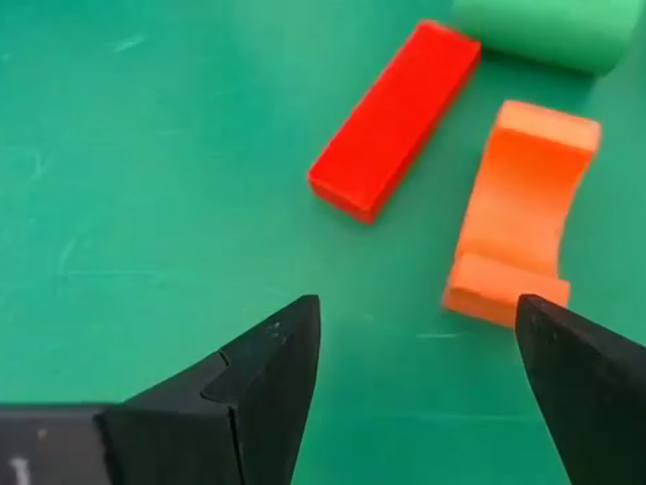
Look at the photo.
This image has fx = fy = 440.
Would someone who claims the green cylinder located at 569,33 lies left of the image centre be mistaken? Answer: yes
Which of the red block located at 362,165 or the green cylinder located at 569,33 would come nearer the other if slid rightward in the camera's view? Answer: the red block
